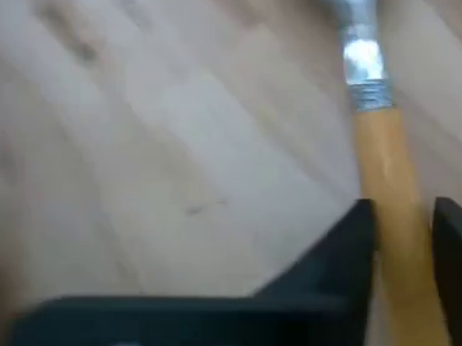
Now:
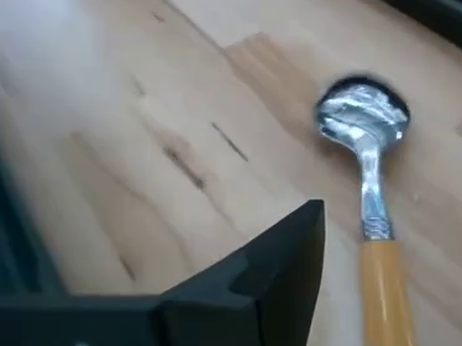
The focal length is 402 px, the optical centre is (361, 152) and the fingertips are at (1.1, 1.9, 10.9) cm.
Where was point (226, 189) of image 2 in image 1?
[121, 63]
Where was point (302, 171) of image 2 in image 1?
[220, 39]
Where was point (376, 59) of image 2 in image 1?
out of view
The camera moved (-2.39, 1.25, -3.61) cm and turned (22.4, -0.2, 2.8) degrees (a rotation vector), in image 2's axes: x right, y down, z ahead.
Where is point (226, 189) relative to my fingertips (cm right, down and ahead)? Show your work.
Same point in image 1: (121, 63)
Lens distortion: small
With the camera's turn undone = (121, 63) rotated by (-22.4, 0.2, -2.8) degrees = (124, 234)
Shift in x = 124 - 226 = -102 px
Pixels from centre = 124 - 361 = -237 px
Depth = (focal length * move right - pixels from centre * move ahead) / shift = (402 * (-2.39) - (-237) * (-3.61)) / (-102) = (-960.78 - 855.57) / (-102) = -1816.35 / (-102) = 17.8 cm
Right of the camera = (x - centre x) * depth / focal length = (226 - 361) * 17.8 / 402 = -6.0 cm
Down from the camera = (y - centre y) * depth / focal length = (189 - 152) * 17.8 / 402 = 1.6 cm
Offset = (right, down, depth) - fingertips = (-6.0, 1.6, 17.8) - (1.1, 1.9, 10.9) = (-7.1, -0.3, 6.9) cm
If I closed now, would that point be between the fingertips? no
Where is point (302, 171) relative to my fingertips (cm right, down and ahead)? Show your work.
Same point in image 1: (220, 39)
Lens distortion: small
With the camera's turn undone = (220, 39) rotated by (-22.4, 0.2, -2.8) degrees = (224, 206)
Shift in x = 224 - 302 = -78 px
Pixels from centre = 224 - 361 = -137 px
Depth = (focal length * move right - pixels from centre * move ahead) / shift = (402 * (-2.39) - (-137) * (-3.61)) / (-78) = (-960.78 - 494.57) / (-78) = -1455.35 / (-78) = 18.7 cm
Right of the camera = (x - centre x) * depth / focal length = (302 - 361) * 18.7 / 402 = -2.7 cm
Down from the camera = (y - centre y) * depth / focal length = (171 - 152) * 18.7 / 402 = 0.9 cm
Offset = (right, down, depth) - fingertips = (-2.7, 0.9, 18.7) - (1.1, 1.9, 10.9) = (-3.8, -1.0, 7.8) cm
If I closed now, would that point be between the fingertips? no
